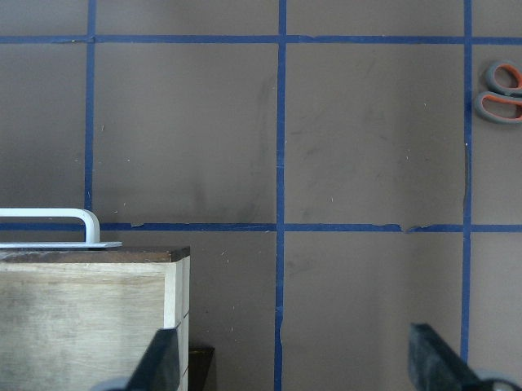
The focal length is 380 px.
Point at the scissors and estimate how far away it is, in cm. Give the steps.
Pixel: (501, 94)
Edges: (498, 61), (498, 122)
Size in pixels = 122 - 61 = 61 px
True size ≈ 7.7 cm
Depth = focal length · true size / size in pixels = 380 · 7.7 / 61 = 48.0 cm
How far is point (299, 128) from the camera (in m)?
0.476
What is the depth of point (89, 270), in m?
0.356
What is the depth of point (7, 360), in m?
0.354
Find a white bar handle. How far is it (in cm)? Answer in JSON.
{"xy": [90, 219], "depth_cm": 32.5}
